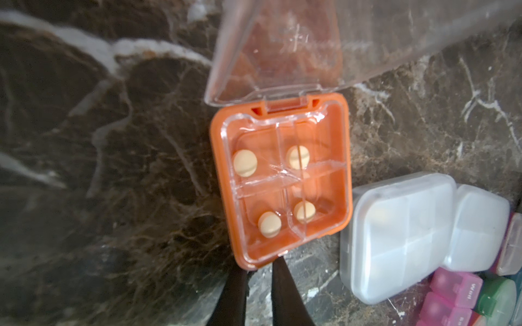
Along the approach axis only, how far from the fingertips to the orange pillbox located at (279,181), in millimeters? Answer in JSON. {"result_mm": 12}
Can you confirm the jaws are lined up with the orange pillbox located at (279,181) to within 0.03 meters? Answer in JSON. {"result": false}
